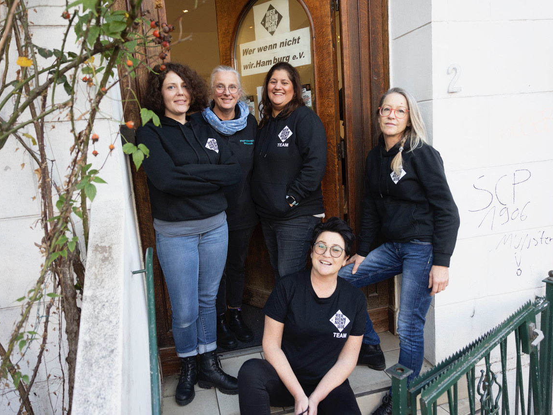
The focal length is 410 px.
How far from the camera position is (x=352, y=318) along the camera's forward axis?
206cm

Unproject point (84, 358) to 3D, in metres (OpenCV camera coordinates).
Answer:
(-0.63, 0.50, 1.34)

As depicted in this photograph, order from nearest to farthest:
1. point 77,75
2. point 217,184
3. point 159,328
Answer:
point 77,75, point 217,184, point 159,328

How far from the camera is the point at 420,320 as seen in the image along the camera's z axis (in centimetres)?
228

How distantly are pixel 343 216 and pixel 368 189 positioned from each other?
394mm

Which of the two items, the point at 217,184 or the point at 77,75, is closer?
the point at 77,75

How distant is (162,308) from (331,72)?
6.17 feet

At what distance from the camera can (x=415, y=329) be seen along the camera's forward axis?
2281 mm

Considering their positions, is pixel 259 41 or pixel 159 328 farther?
pixel 259 41

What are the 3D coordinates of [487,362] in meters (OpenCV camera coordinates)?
(1.02, 0.75, 1.97)

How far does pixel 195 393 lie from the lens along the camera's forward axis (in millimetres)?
2388

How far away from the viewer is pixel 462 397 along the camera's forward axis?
260cm

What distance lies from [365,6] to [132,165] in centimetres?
183

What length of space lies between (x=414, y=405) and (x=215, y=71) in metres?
2.08

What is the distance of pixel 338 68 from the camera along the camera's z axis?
2.77m

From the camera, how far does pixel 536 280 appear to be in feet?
9.23

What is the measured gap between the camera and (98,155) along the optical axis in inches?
75.2

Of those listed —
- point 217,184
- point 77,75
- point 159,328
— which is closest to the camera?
point 77,75

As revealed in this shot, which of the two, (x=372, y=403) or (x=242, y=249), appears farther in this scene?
(x=242, y=249)

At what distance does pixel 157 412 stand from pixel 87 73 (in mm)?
1288

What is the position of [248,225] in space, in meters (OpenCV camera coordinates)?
(-0.19, 0.12, 2.70)

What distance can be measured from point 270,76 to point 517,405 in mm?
2368

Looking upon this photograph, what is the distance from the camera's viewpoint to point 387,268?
2482mm
